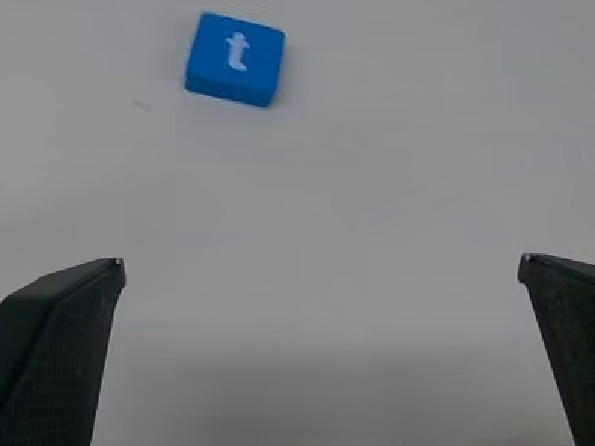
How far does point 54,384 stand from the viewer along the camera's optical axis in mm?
71

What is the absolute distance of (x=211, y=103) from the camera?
0.203 meters

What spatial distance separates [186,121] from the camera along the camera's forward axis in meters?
0.197

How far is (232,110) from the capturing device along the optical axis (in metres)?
0.204

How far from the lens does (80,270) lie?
0.093 m

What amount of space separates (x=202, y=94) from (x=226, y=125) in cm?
1.4

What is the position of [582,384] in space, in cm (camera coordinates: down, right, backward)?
(2.3, 4.1, -8.8)

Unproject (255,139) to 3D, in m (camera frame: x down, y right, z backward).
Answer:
(-0.028, -0.014, -0.202)

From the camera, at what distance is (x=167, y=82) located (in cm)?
20.3

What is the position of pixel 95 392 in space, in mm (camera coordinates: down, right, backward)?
(26, -31, -89)

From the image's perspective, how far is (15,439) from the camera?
61 mm

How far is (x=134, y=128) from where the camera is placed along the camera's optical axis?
0.624 feet

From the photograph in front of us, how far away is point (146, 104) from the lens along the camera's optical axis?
0.642 feet
